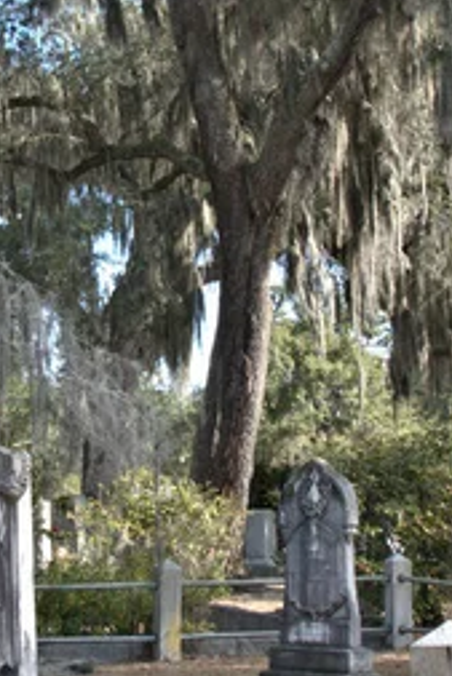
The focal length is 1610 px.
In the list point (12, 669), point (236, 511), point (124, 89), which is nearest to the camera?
point (12, 669)

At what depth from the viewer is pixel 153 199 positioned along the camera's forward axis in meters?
26.9

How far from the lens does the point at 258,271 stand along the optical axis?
71.2ft

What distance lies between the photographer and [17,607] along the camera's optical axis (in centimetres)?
1068

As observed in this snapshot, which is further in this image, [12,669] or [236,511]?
[236,511]

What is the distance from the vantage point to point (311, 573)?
11.7m

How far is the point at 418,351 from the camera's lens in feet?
89.6

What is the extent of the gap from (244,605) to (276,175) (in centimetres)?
573

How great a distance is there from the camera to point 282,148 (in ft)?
70.4

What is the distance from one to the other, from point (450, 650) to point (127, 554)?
13429 mm

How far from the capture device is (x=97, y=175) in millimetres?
25828

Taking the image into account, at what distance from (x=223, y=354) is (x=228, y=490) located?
6.04 ft

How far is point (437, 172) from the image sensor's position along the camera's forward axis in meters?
25.2

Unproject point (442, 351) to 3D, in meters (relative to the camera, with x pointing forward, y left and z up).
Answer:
(27.60, -3.65, -0.22)

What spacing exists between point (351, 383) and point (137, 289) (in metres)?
14.2

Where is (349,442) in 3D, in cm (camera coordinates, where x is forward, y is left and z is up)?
(2334, -175, -149)

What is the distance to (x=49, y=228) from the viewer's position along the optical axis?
987 inches

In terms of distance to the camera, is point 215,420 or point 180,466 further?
point 180,466

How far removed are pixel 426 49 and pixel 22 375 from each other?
319 inches

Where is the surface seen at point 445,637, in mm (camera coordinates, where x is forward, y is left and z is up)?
(5881, -781, -1070)

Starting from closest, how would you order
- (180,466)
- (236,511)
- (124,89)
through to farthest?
(236,511) < (124,89) < (180,466)

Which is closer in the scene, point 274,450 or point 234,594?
point 234,594

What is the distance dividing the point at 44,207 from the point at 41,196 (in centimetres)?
20
